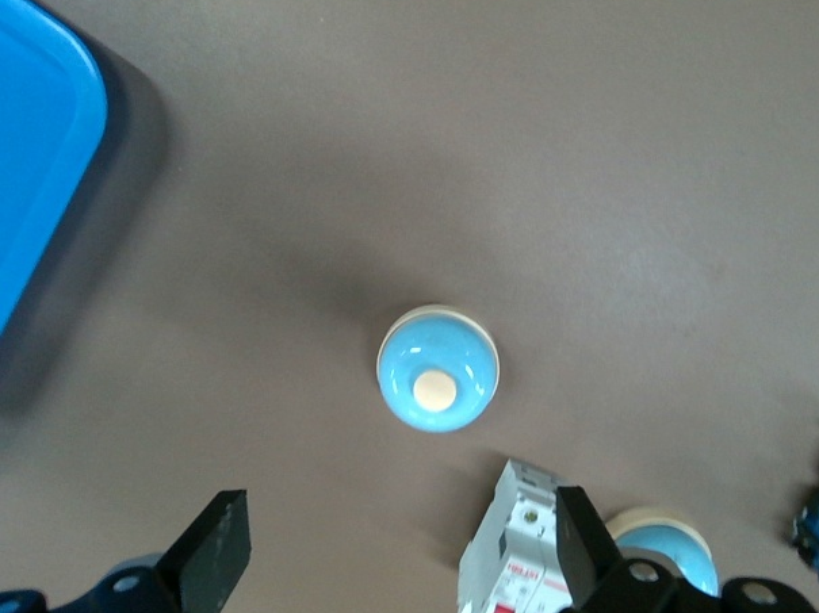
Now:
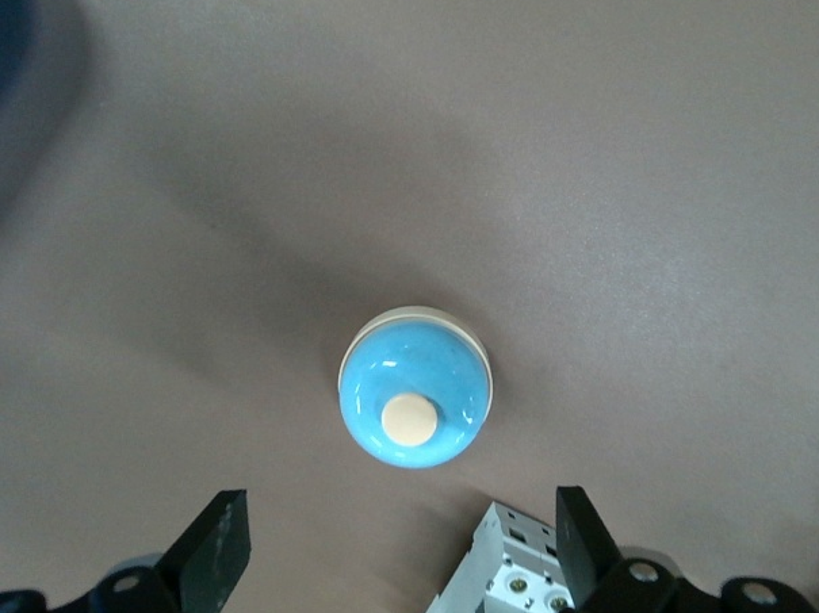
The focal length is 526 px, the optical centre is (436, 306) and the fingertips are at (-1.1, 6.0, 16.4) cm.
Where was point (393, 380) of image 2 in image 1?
[420, 362]
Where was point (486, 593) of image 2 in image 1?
[506, 526]
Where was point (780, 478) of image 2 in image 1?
[744, 422]
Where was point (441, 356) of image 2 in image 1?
[456, 341]
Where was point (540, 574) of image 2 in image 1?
[548, 509]
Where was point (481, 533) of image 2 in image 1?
[501, 486]
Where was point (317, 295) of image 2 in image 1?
[355, 301]
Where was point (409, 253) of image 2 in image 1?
[425, 263]
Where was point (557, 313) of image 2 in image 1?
[546, 301]
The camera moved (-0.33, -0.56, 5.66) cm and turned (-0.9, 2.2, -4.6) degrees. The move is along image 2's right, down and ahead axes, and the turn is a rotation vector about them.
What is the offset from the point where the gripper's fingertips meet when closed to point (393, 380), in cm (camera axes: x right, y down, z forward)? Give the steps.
Match in image 1: (420, 362)
Lens distortion: small
Corrected for the turn = (420, 362) rotated by (0.9, -2.2, 4.6) degrees = (396, 351)
Shift in y = 351 - 380 = -29 px
Pixels from centre = 351 - 306 = 45 px
Depth = (focal length * move down - pixels from centre * move ahead) / shift = (526 * (-0.56) - 45 * 5.66) / (-29) = (-294.56 - 254.7) / (-29) = -549.26 / (-29) = 18.9 cm
Right of the camera = (x - centre x) * depth / focal length = (393 - 436) * 18.9 / 526 = -1.5 cm
Down from the camera = (y - centre y) * depth / focal length = (380 - 306) * 18.9 / 526 = 2.7 cm
From the fingertips = (right, down, depth) - fingertips = (-1.5, 2.7, 18.9) - (-1.1, 6.0, 16.4) = (-0.4, -3.3, 2.5) cm
Is that point where the fingertips would close? no
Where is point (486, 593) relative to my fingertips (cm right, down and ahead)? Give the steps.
Match in image 1: (506, 526)
Lens distortion: small
Corrected for the turn = (506, 526) rotated by (0.9, -2.2, 4.6) degrees = (468, 520)
Shift in y = 520 - 593 = -73 px
Pixels from centre = 520 - 306 = 214 px
Depth = (focal length * move down - pixels from centre * move ahead) / shift = (526 * (-0.56) - 214 * 5.66) / (-73) = (-294.56 - 1211.24) / (-73) = -1505.8 / (-73) = 20.6 cm
Right of the camera = (x - centre x) * depth / focal length = (486 - 436) * 20.6 / 526 = 2.0 cm
Down from the camera = (y - centre y) * depth / focal length = (593 - 306) * 20.6 / 526 = 11.2 cm
From the fingertips = (right, down, depth) - fingertips = (2.0, 11.2, 20.6) - (-1.1, 6.0, 16.4) = (3.1, 5.2, 4.2) cm
Is that point where the fingertips would close? no
